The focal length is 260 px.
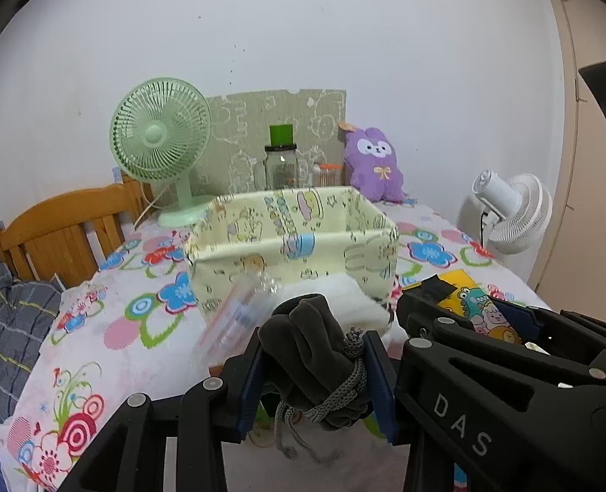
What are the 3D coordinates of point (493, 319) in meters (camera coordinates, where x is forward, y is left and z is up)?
(0.106, -0.099, -0.036)

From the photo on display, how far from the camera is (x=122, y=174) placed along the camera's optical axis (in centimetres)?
58.2

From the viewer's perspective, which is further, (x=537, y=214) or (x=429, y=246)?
(x=537, y=214)

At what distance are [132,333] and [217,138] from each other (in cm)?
54.3

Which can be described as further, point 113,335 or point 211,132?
point 211,132

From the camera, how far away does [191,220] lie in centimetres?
53.7

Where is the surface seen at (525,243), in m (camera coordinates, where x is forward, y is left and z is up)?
(0.571, -0.655, 0.023)

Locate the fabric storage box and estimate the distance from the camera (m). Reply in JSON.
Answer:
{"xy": [294, 246], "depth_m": 0.216}

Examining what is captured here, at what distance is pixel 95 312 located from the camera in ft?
0.908

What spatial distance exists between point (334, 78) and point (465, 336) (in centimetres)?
71.1

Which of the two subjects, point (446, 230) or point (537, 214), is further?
point (537, 214)

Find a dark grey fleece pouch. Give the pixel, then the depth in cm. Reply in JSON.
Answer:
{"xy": [311, 353], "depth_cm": 9.2}

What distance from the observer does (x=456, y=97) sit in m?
0.633

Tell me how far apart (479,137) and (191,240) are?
3.045ft

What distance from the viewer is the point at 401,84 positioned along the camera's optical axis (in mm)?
611

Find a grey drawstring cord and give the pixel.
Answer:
(352, 385)

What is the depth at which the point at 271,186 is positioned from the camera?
56.7 cm

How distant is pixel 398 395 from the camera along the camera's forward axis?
2.37 inches

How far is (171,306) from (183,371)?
0.109 metres

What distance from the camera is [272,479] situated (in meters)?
0.122
